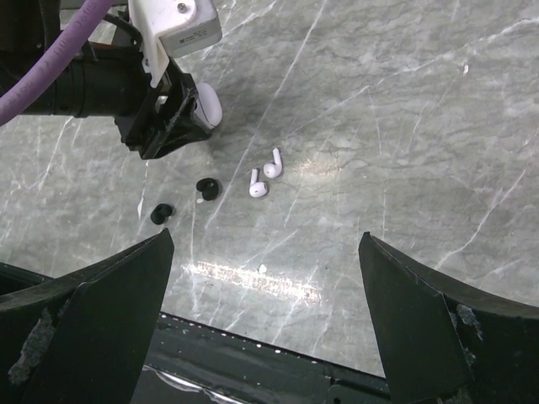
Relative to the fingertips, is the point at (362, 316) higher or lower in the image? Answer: The point at (362, 316) is lower in the image.
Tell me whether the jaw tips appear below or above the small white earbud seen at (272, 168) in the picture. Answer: The jaw tips appear below the small white earbud seen at (272, 168) in the picture.
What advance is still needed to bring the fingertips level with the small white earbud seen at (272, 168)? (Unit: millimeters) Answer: About 156 millimeters along the axis.
